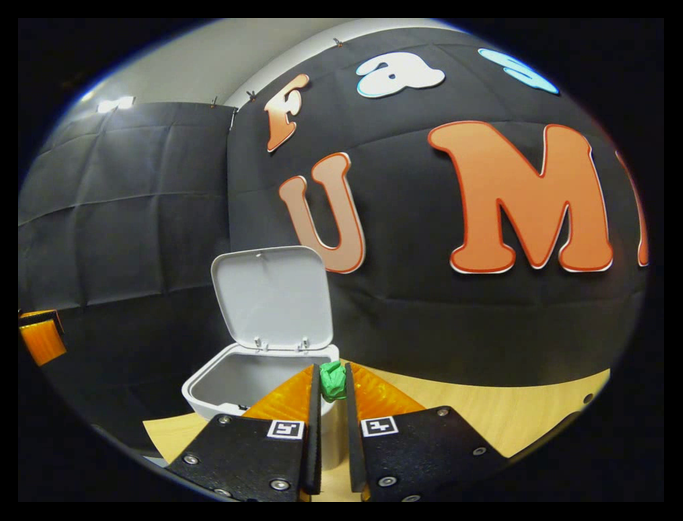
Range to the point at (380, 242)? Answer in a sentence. Its depth is about 17.9 inches.
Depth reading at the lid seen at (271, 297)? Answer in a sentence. That's 12.5 inches.
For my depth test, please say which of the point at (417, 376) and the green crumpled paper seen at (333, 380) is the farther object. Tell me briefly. The point at (417, 376), by depth.
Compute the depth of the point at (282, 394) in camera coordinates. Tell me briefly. Roughly 3.5 inches from the viewpoint.
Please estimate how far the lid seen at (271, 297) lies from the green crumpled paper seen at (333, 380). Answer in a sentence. The distance is about 9.0 inches.
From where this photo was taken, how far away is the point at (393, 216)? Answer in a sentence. The depth is 16.6 inches.
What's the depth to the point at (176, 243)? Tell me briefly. Close to 23.1 inches.
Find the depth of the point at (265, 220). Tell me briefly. Around 26.8 inches.
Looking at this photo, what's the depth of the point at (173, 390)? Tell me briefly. Maybe 22.3 inches.
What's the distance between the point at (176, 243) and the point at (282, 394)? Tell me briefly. About 29.4 inches.
